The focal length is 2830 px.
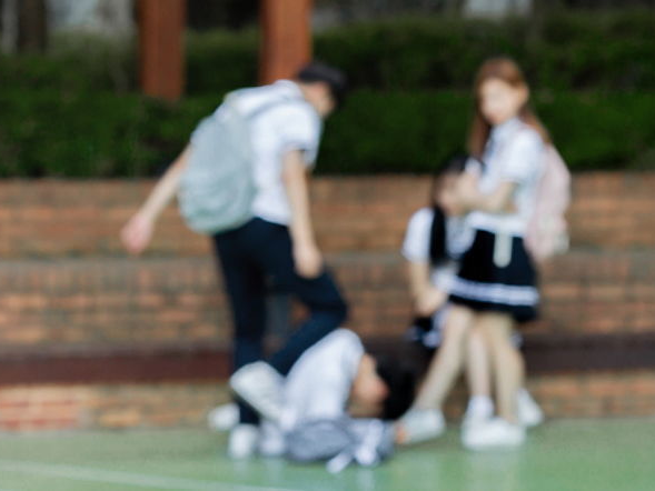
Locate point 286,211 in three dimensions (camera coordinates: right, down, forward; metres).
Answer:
(-0.18, -0.15, 12.26)

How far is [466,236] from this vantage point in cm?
1306

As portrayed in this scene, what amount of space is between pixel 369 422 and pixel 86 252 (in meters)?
3.44

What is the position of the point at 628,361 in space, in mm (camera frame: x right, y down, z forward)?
(1572, 606, 14755)

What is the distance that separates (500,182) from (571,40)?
767 centimetres

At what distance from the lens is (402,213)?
628 inches

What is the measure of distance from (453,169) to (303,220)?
1.26 metres

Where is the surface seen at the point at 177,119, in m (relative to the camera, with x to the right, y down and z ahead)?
(-0.88, -0.74, 16.52)

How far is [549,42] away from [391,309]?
5945 millimetres

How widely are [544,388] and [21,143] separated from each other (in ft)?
11.0

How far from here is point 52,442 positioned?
13411 mm

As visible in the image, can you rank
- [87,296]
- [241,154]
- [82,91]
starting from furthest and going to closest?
[82,91] → [87,296] → [241,154]

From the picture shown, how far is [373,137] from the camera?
1646cm

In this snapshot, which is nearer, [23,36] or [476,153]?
[476,153]

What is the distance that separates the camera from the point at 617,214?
53.0 ft

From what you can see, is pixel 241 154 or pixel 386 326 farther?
pixel 386 326

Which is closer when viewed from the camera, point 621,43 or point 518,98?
point 518,98

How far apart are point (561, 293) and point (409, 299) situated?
83 cm

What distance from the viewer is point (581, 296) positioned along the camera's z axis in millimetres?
14879

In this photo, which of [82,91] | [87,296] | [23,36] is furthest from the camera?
[23,36]

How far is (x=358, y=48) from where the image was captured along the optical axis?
18724mm

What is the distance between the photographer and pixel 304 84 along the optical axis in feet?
41.3

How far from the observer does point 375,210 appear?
1590cm
